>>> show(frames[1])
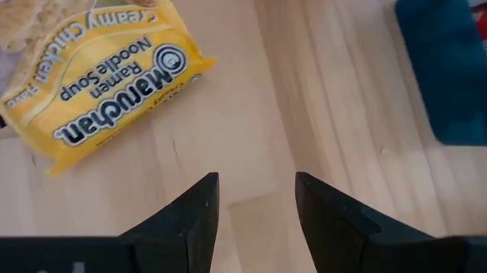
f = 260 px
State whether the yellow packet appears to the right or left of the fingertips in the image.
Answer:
left
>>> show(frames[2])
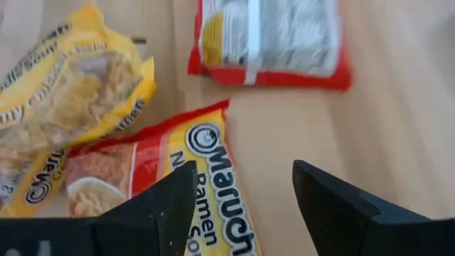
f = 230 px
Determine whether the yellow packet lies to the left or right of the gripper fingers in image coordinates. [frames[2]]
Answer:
left
